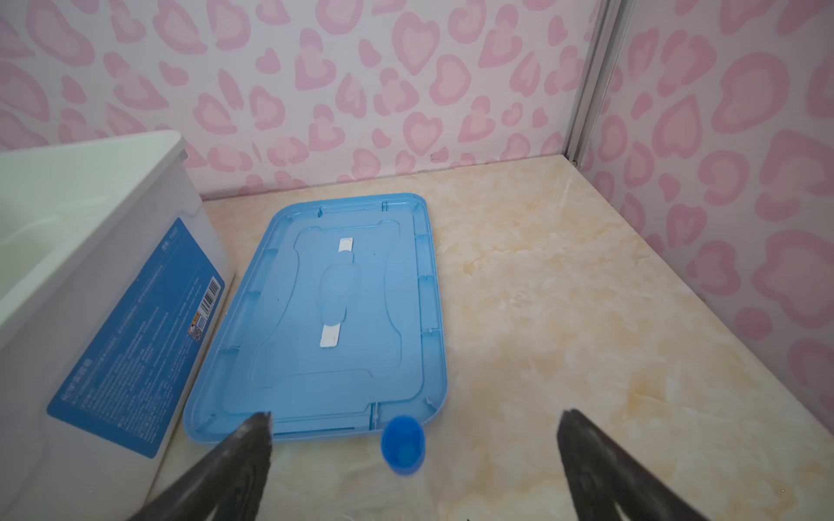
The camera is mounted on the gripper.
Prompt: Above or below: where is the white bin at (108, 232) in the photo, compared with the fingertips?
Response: above

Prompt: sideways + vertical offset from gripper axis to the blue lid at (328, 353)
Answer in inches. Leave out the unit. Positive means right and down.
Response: -3.4, 5.2

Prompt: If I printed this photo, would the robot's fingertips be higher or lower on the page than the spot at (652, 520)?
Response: higher

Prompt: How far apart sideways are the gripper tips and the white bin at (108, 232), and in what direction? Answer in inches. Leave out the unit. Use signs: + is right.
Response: -8.5

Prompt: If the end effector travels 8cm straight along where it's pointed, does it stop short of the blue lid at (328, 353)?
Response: yep

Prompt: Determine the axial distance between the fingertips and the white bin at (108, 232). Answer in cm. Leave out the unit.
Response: 13.5

